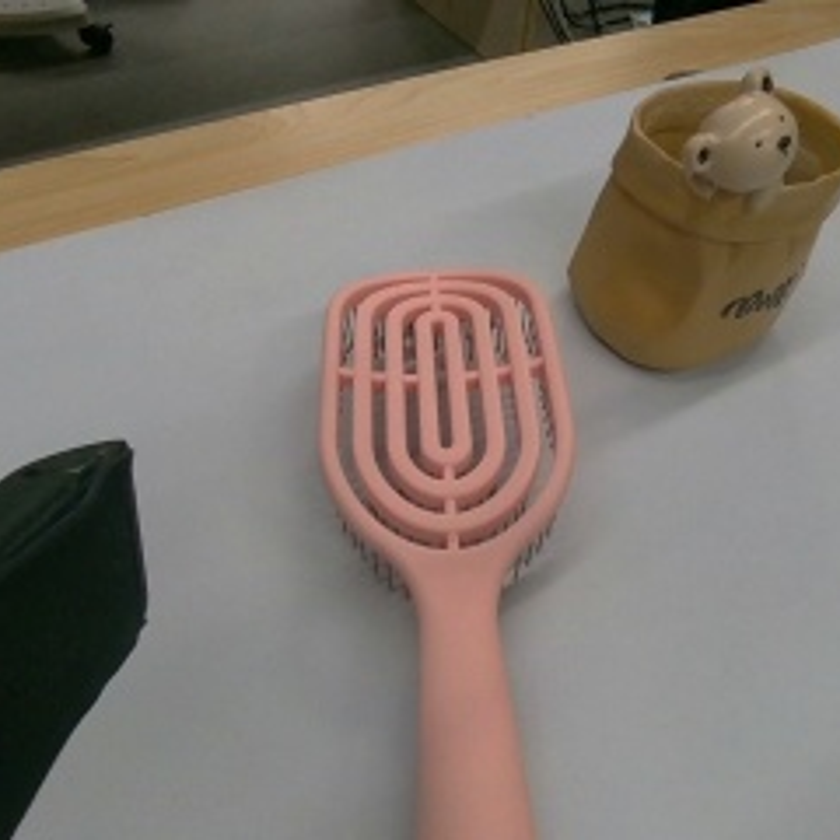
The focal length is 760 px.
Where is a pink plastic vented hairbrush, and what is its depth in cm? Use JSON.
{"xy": [449, 432], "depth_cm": 22.3}
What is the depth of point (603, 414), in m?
0.271
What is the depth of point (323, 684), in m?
0.203
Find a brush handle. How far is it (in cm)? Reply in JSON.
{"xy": [474, 785], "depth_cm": 16.2}
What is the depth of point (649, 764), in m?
0.195
